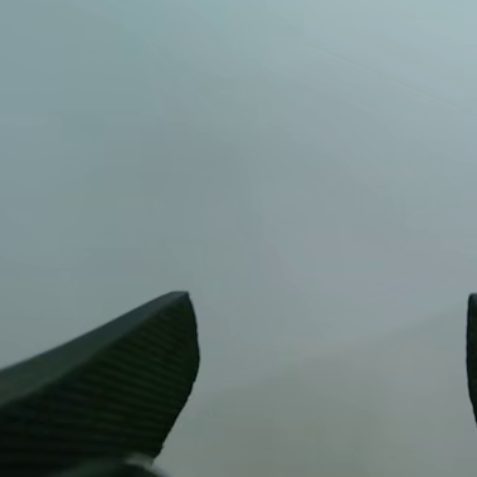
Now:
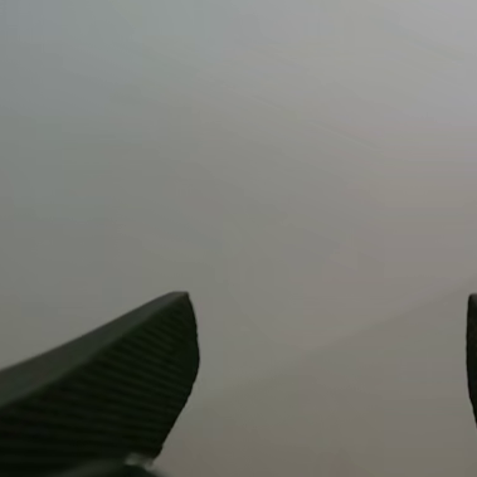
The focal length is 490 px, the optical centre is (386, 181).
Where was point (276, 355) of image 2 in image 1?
[286, 357]
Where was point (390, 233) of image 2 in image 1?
[441, 212]
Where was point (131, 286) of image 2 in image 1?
[100, 267]
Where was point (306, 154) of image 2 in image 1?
[327, 98]
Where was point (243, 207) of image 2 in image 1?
[240, 170]
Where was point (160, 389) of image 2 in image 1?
on the gripper
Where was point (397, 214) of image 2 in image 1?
[451, 187]
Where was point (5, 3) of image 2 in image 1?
out of view
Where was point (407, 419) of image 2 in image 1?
[448, 438]
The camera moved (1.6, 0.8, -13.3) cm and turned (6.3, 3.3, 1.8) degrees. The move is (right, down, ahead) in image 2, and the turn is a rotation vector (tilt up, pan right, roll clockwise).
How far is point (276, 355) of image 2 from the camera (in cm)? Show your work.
In image 1: (286, 357)
Lens distortion: small
Without the rotation = (286, 357) rotated by (-6.3, -3.3, -1.8) degrees = (257, 427)
Parallax in y = 427 − 355 = 72 px
Pixels from centre = 427 − 181 = 246 px
Depth = (focal length × move down − pixels from centre × move ahead) ÷ parallax = (490 × 0.8 − 246 × (-13.3)) ÷ 72 = (392 − (-3271.8)) ÷ 72 = 3663.8 ÷ 72 = 50.9 cm
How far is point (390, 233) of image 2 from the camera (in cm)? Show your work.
In image 1: (441, 212)
Lens distortion: small
Without the rotation = (441, 212) rotated by (-6.3, -3.3, -1.8) degrees = (415, 265)
Parallax in y = 265 − 233 = 32 px
Pixels from centre = 265 − 181 = 84 px
Depth = (focal length × move down − pixels from centre × move ahead) ÷ parallax = (490 × 0.8 − 84 × (-13.3)) ÷ 32 = (392 − (-1117.2)) ÷ 32 = 1509.2 ÷ 32 = 47.2 cm
